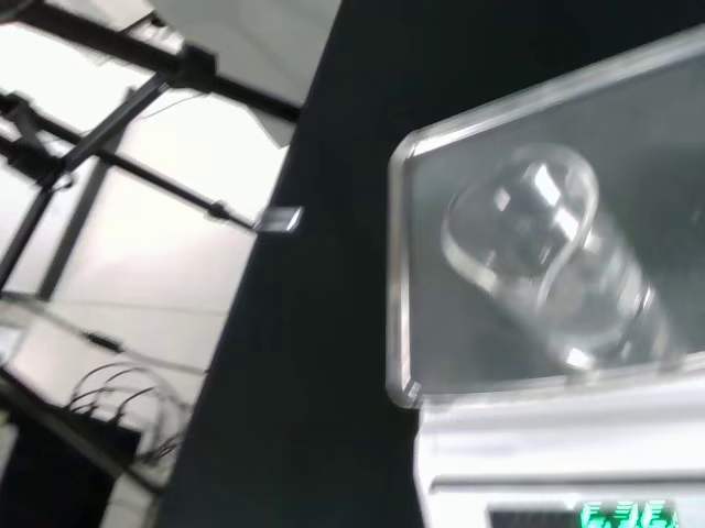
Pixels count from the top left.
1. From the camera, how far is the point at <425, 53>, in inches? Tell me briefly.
Around 19.1 inches.
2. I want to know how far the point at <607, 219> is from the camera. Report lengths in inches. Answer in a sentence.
It's roughly 11.9 inches from the lens.
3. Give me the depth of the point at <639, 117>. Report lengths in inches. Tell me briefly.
Maybe 12.4 inches.
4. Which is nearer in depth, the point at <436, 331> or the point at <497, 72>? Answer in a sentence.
The point at <436, 331> is the nearer one.
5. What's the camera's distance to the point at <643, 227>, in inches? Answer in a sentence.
It's about 11.5 inches away.
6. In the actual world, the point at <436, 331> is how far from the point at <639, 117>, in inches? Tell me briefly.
roughly 5.4 inches
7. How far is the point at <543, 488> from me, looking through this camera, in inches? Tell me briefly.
About 11.2 inches from the camera.
